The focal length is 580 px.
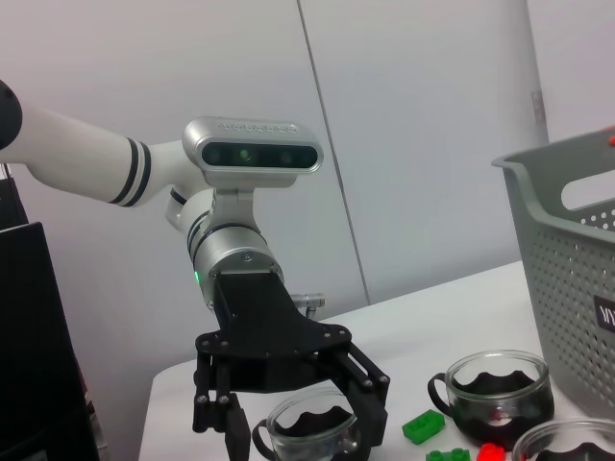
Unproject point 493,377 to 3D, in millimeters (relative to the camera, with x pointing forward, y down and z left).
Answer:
(458, 114, -140)

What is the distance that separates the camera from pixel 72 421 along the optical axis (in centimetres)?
63.3

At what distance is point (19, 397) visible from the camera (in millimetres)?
599

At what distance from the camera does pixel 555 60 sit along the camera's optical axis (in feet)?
2.545

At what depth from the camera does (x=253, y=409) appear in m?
0.577

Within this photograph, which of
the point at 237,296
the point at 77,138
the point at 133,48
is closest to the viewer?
the point at 237,296

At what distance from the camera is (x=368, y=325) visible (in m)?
0.719

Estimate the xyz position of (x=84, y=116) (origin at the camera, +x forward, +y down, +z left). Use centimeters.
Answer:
(73.2, -14.4, 28.6)

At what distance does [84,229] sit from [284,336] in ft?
1.614

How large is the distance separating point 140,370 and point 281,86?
427 millimetres

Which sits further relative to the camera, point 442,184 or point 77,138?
point 442,184

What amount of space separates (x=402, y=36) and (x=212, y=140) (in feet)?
1.560

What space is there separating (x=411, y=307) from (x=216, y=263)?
1.265 ft

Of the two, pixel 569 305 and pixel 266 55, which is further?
pixel 266 55

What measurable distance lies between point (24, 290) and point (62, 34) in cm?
32.4

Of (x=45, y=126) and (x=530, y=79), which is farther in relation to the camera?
(x=530, y=79)

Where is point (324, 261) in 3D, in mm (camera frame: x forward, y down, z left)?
(819, 42, -15)

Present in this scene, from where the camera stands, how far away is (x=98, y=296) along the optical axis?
77.7 centimetres

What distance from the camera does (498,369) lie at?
464 mm

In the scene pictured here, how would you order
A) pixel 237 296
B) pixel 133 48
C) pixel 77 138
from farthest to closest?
pixel 133 48 → pixel 77 138 → pixel 237 296

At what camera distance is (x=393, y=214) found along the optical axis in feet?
2.703

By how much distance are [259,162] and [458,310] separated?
1.280 ft

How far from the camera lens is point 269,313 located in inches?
14.94
